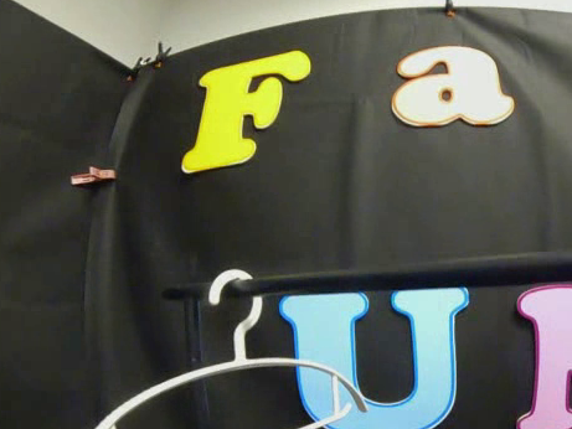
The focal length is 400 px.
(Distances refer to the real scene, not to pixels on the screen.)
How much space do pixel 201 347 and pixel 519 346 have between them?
1.617 feet

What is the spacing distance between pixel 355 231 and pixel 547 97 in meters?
0.49

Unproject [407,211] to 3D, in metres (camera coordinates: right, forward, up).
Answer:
(0.212, 0.677, 0.009)

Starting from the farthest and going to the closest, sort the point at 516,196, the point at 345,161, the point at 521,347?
the point at 345,161, the point at 516,196, the point at 521,347

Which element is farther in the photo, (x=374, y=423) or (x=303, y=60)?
(x=303, y=60)

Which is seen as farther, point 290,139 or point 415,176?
point 290,139

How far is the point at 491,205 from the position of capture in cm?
62.2

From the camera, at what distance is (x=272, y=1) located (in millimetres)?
1056

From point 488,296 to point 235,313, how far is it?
47.4 centimetres

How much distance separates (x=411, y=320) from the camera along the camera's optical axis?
60.9 centimetres

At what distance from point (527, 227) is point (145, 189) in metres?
0.83

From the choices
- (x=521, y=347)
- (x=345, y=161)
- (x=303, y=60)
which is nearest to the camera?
(x=521, y=347)

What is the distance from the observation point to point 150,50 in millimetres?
1163

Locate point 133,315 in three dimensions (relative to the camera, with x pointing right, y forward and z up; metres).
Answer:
(-0.370, 0.857, -0.238)

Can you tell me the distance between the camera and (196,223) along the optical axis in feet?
2.74

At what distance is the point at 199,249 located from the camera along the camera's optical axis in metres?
0.82

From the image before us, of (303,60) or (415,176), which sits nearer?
(415,176)

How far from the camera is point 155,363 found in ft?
2.67

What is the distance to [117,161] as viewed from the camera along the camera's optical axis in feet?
3.25

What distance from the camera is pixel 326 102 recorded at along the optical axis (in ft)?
2.63

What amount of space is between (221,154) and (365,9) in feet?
1.83

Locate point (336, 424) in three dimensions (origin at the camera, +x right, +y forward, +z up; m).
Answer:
(0.069, 0.614, -0.422)

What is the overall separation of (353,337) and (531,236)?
0.38 m
